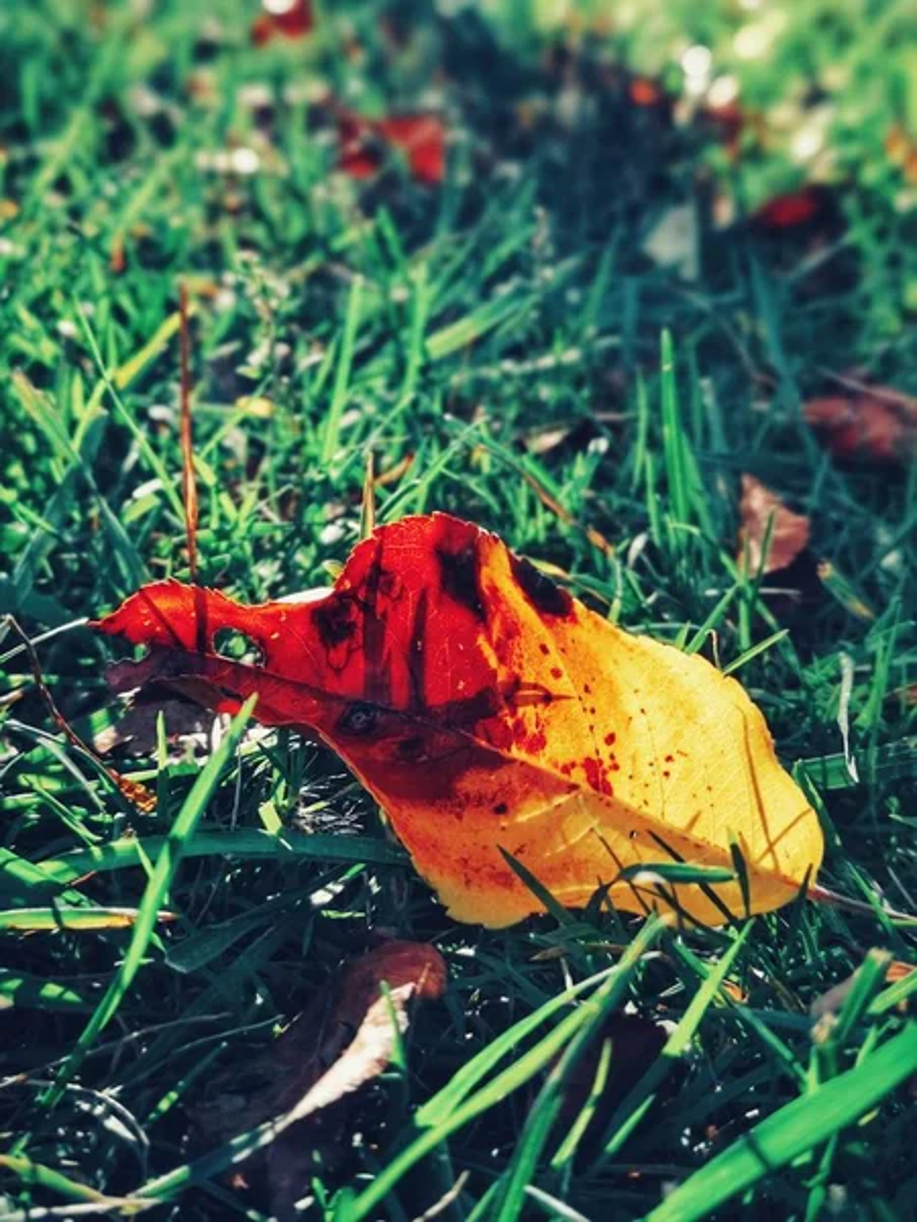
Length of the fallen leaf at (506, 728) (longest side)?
80 millimetres.
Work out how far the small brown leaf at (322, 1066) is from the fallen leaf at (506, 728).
41 millimetres.
